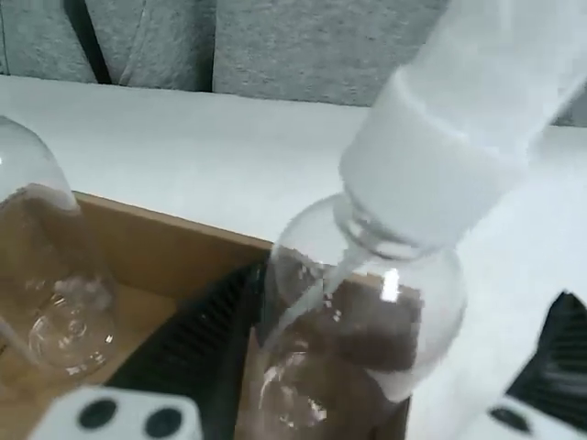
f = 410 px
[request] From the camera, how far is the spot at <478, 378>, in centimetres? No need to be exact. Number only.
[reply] 21
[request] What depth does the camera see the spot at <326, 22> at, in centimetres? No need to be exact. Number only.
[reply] 30
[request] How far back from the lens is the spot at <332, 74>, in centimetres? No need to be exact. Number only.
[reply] 33
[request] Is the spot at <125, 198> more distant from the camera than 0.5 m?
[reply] No
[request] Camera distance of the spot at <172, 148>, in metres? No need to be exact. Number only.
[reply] 0.31
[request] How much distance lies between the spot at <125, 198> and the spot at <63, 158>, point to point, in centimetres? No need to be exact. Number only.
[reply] 7
